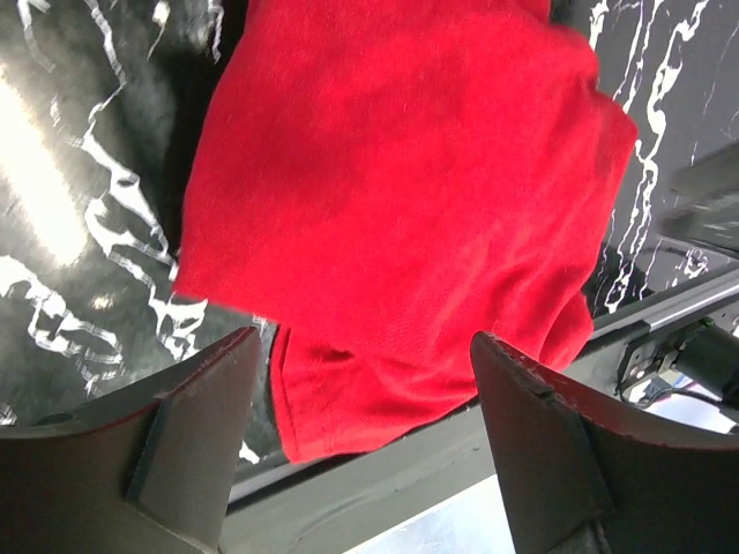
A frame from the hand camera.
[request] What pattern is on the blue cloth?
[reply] The cloth is red, and it looks plain.
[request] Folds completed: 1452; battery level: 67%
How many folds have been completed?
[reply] 1452 folds have been completed.
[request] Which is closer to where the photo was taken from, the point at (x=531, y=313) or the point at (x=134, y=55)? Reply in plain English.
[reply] The point at (x=134, y=55) is closer.
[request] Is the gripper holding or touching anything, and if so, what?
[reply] Nothing clearly held; its fingers are open near the cloth.
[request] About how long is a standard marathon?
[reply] A standard marathon is about 42.2 kilometres long.
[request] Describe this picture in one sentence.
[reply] A red cloth lies crumpled on a black surface with white marble-like veins, with two dark gripper fingers in the foreground.
